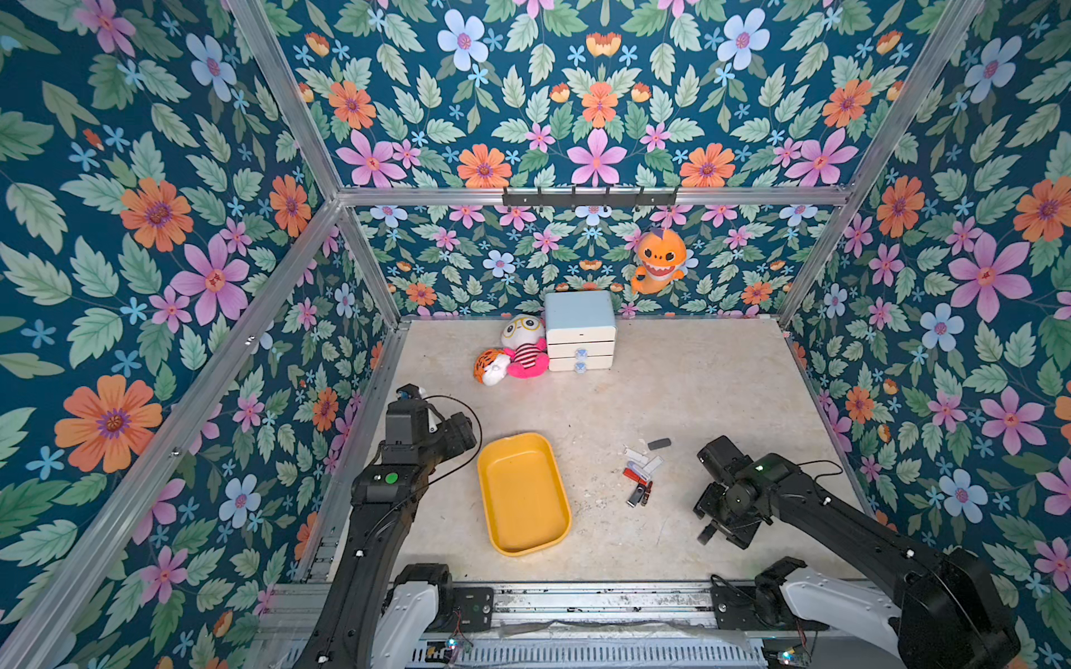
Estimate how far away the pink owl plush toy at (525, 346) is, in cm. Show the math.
Edges: (519, 313), (531, 378)
Physical size ≈ 18.5 cm
Size in pixels = √((531 - 519)² + (378 - 313)²) = 66 px
Focal length ≈ 410 px
Depth = focal length × physical size / size in pixels = 410 × 18.5 / 66 = 114.9 cm
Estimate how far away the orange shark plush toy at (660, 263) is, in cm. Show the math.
Edges: (637, 259), (683, 267)
Physical size ≈ 11.4 cm
Size in pixels = √((683 - 637)² + (267 - 259)²) = 47 px
Depth = focal length × physical size / size in pixels = 410 × 11.4 / 47 = 99.4 cm
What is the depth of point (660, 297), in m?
1.213
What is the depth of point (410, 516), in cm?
53.3
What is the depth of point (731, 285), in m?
1.180
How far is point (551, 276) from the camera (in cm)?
116.0
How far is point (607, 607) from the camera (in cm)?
76.1
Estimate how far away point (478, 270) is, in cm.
113.4
